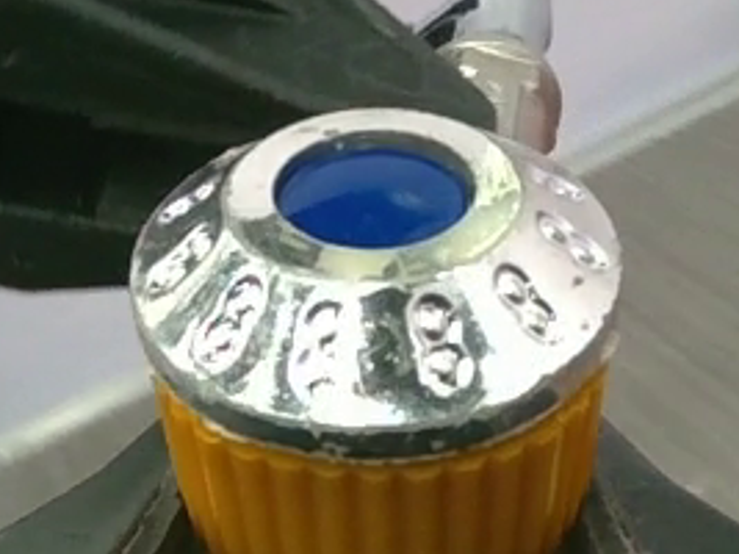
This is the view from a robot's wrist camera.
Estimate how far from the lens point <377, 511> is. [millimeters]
Approximately 90 mm.

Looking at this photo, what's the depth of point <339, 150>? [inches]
Approximately 4.1 in.

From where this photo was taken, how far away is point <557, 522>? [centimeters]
Approximately 10.2 cm.

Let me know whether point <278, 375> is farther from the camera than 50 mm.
Yes.

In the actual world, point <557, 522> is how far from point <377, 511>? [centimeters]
Approximately 2.0 cm.

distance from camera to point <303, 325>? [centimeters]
Approximately 9.0 cm.

